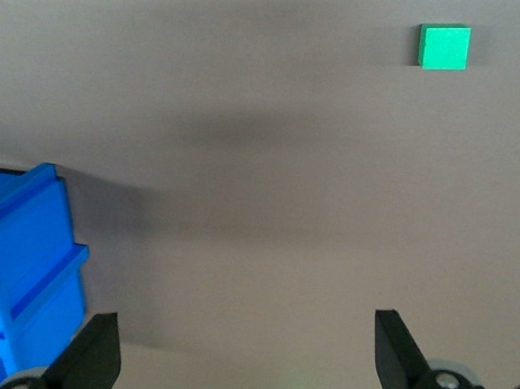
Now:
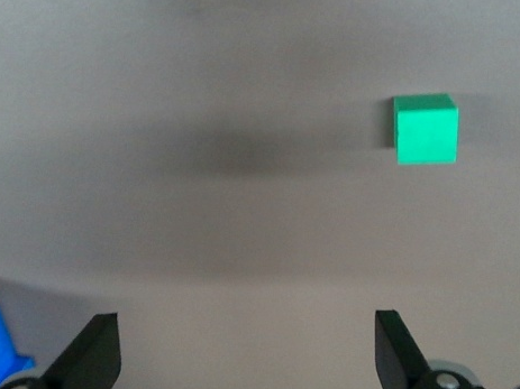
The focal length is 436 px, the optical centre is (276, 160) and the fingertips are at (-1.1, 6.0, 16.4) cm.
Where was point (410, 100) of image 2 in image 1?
[434, 24]
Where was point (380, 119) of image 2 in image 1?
[409, 40]
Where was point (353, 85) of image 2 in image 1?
[389, 15]
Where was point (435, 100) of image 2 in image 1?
[453, 25]
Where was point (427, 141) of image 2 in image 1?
[446, 52]
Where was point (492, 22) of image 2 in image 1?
out of view
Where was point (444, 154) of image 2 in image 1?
[457, 63]
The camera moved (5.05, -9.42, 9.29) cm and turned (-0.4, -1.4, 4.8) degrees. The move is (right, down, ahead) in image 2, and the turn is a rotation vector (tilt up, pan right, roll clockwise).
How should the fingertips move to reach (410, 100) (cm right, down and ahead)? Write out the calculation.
Match in image 1: (434, 24)
Lens distortion: small
Without the rotation = (434, 24) rotated by (0.4, 1.4, -4.8) degrees = (434, 6)
Parallax in y = 6 − 100 = -94 px
Pixels from centre = 6 − 160 = -154 px
Depth = (focal length × move down − pixels from centre × move ahead) ÷ parallax = (436 × (-9.42) − (-154) × 9.29) ÷ (-94) = (-4107.12 − (-1430.66)) ÷ (-94) = -2676.46 ÷ (-94) = 28.5 cm
Right of the camera = (x − centre x) × depth ÷ focal length = (410 − 276) × 28.5 ÷ 436 = 8.8 cm
Down from the camera = (y − centre y) × depth ÷ focal length = (100 − 160) × 28.5 ÷ 436 = -3.9 cm
From the fingertips = (right, down, depth) − fingertips = (8.8, -3.9, 28.5) − (-1.1, 6.0, 16.4) = (9.9, -9.9, 12.1) cm
If I closed now, would that point be between the fingertips? no
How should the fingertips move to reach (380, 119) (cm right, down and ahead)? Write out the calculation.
Match in image 1: (409, 40)
Lens distortion: small
Without the rotation = (409, 40) rotated by (0.4, 1.4, -4.8) degrees = (410, 25)
Parallax in y = 25 − 119 = -94 px
Pixels from centre = 25 − 160 = -135 px
Depth = (focal length × move down − pixels from centre × move ahead) ÷ parallax = (436 × (-9.42) − (-135) × 9.29) ÷ (-94) = (-4107.12 − (-1254.15)) ÷ (-94) = -2852.97 ÷ (-94) = 30.4 cm
Right of the camera = (x − centre x) × depth ÷ focal length = (380 − 276) × 30.4 ÷ 436 = 7.3 cm
Down from the camera = (y − centre y) × depth ÷ focal length = (119 − 160) × 30.4 ÷ 436 = -2.9 cm
From the fingertips = (right, down, depth) − fingertips = (7.3, -2.9, 30.4) − (-1.1, 6.0, 16.4) = (8.4, -8.9, 14.0) cm
If I closed now, would that point be between the fingertips? no
